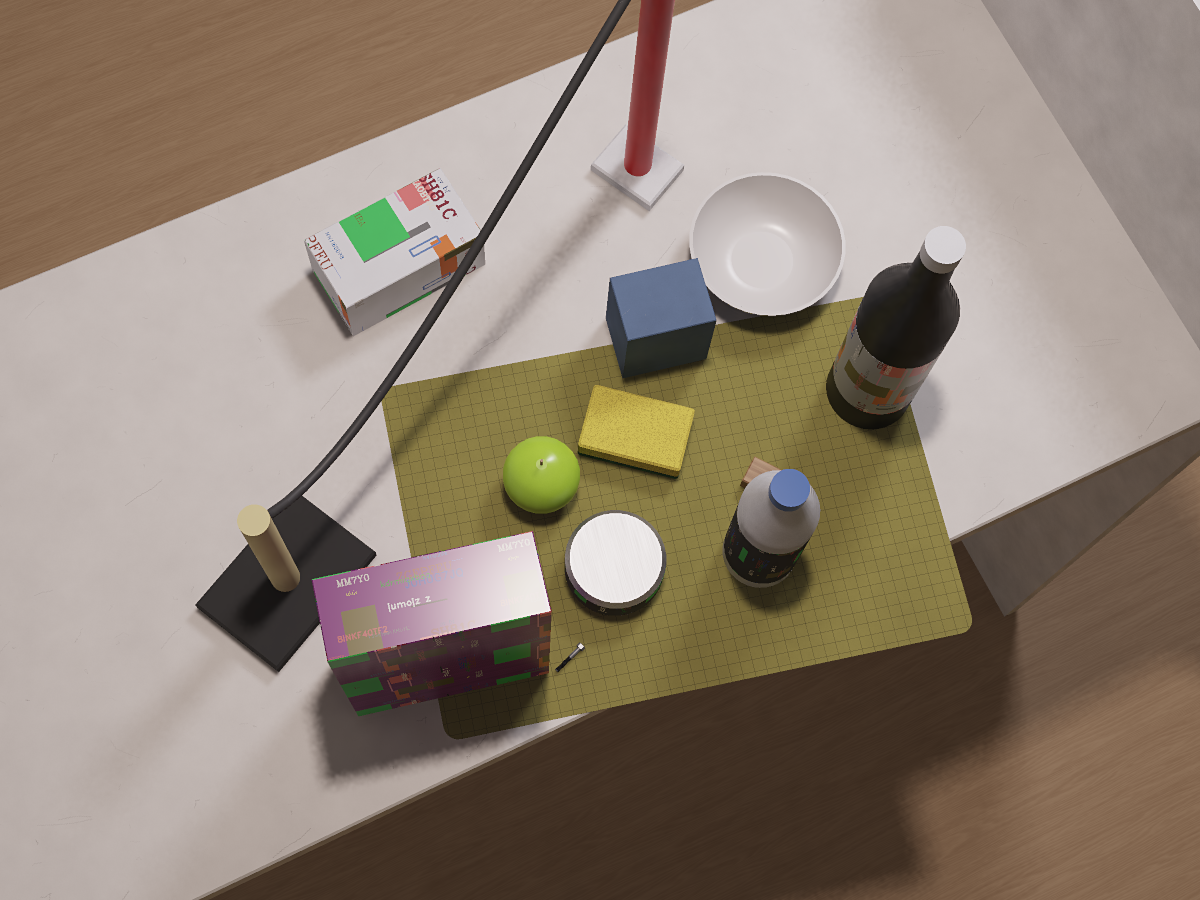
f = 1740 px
the bowl at (767, 243) distance from viewpoint - 1.57 m
the can at (615, 562) distance to camera - 1.44 m
Euclidean the can at (615, 562)–the box at (436, 623) - 0.26 m
distant one of the spot at pixel (563, 668), the box at (436, 623) - the spot at pixel (563, 668)
